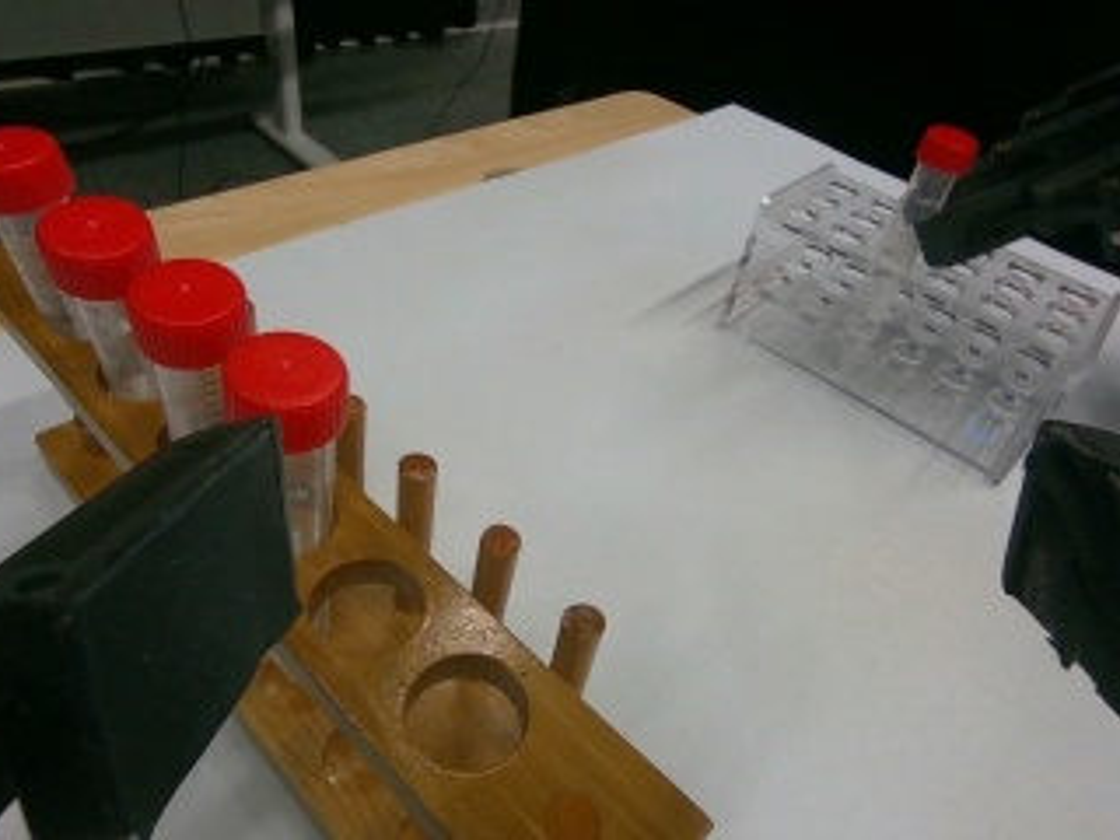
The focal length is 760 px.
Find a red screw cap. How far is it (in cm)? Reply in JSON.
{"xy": [96, 232], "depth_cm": 15.0}
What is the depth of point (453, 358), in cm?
34.8
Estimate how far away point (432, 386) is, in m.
0.331
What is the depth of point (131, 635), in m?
0.061
